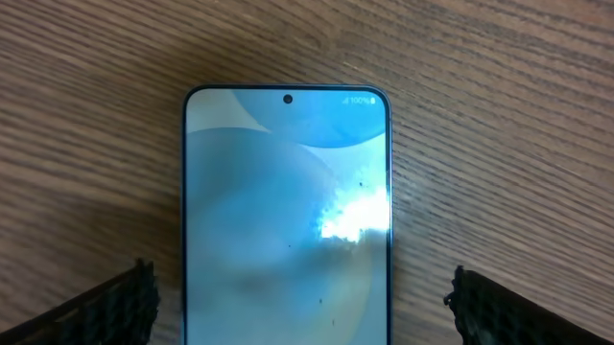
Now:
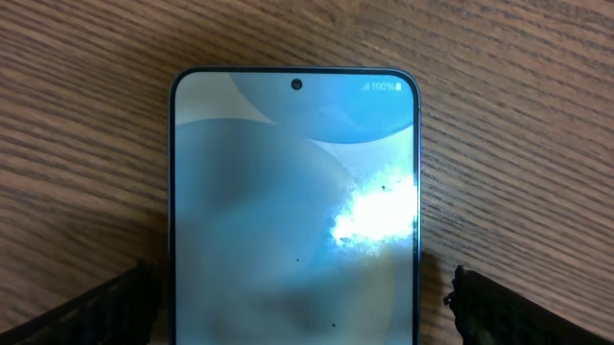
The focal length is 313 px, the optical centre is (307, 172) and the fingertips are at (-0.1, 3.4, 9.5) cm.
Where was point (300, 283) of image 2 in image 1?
[291, 263]
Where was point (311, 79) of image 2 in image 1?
[300, 94]
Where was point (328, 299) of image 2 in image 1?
[314, 278]
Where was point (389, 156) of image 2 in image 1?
[366, 158]
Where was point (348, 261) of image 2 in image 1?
[332, 246]
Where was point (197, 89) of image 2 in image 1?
[205, 103]
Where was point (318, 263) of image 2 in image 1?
[304, 247]
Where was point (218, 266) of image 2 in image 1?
[223, 250]
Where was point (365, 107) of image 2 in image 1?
[344, 118]
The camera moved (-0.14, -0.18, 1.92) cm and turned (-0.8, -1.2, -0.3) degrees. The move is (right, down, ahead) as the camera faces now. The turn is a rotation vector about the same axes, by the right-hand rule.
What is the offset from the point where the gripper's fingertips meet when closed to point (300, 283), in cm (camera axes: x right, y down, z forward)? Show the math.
In image 1: (291, 263)
Lens distortion: small
Without the rotation = (291, 263) rotated by (0.8, 1.2, 0.3) degrees = (297, 258)
Shift in y = 258 − 283 = -25 px
Pixels from centre = 258 − 172 = 86 px
Depth = (focal length × move down − pixels from centre × move ahead) / shift = (313 × (-0.18) − 86 × 1.92) / (-25) = (-56.34 − 165.12) / (-25) = -221.46 / (-25) = 8.9 cm
Right of the camera = (x − centre x) × depth / focal length = (300 − 307) × 8.9 / 313 = -0.2 cm
Down from the camera = (y − centre y) × depth / focal length = (283 − 172) × 8.9 / 313 = 3.2 cm
Offset = (right, down, depth) − fingertips = (-0.2, 3.2, 8.9) − (-0.1, 3.4, 9.5) = (-0.1, -0.2, -0.6) cm
Between the fingers? yes
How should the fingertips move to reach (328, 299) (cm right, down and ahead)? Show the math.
In image 1: (314, 278)
Lens distortion: small
Without the rotation = (314, 278) rotated by (0.8, 1.2, 0.3) degrees = (320, 273)
Shift in y = 273 − 299 = -26 px
Pixels from centre = 273 − 172 = 101 px
Depth = (focal length × move down − pixels from centre × move ahead) / shift = (313 × (-0.18) − 101 × 1.92) / (-26) = (-56.34 − 193.92) / (-26) = -250.26 / (-26) = 9.6 cm
Right of the camera = (x − centre x) × depth / focal length = (328 − 307) × 9.6 / 313 = 0.6 cm
Down from the camera = (y − centre y) × depth / focal length = (299 − 172) × 9.6 / 313 = 3.9 cm
Offset = (right, down, depth) − fingertips = (0.6, 3.9, 9.6) − (-0.1, 3.4, 9.5) = (0.7, 0.5, 0.1) cm
Between the fingers? yes
